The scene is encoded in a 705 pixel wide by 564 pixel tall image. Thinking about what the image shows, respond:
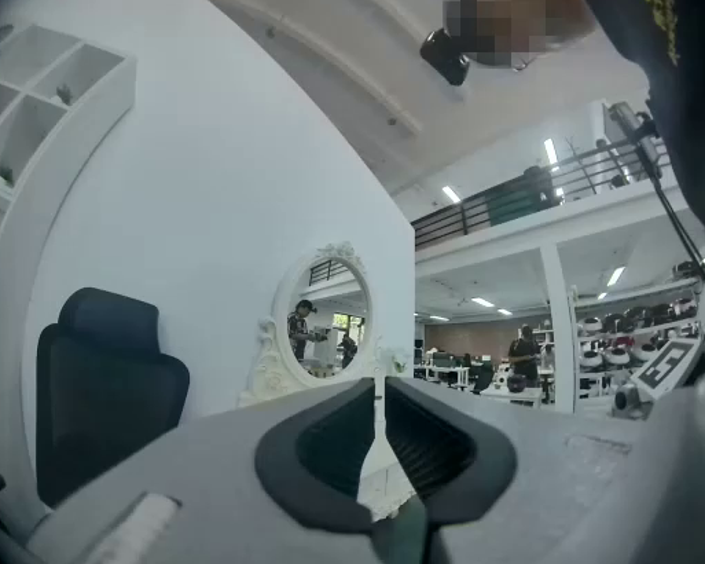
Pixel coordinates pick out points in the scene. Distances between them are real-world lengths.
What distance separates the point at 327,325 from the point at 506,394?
2917 mm

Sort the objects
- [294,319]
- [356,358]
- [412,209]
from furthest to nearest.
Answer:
[412,209] → [356,358] → [294,319]

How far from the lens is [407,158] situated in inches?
169.01

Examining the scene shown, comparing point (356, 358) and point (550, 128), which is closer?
point (356, 358)

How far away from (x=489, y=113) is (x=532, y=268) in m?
3.158

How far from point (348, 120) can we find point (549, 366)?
21.379ft

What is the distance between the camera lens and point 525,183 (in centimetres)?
246.7

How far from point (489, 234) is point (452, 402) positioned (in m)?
3.362

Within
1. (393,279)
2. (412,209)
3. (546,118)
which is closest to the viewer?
(393,279)

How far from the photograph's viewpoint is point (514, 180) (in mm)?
2646

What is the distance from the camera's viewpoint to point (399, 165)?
449.6 centimetres

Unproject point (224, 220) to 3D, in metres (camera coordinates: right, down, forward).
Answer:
(-0.511, -0.237, 0.760)

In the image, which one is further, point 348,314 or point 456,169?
point 456,169

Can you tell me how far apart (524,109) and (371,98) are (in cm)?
305.8

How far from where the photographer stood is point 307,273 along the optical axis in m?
0.955

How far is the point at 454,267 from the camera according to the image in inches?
123.46

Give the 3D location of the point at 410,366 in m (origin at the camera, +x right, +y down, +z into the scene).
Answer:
(0.354, 0.539, 1.229)

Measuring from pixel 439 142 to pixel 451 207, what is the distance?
1.638 metres

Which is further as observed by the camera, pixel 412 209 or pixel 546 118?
pixel 412 209

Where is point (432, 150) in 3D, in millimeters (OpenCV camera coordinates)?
(1703, -2947, 3938)

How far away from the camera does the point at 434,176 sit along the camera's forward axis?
4.370 meters

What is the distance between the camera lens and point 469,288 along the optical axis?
166.16 inches

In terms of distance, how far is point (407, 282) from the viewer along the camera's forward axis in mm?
1407
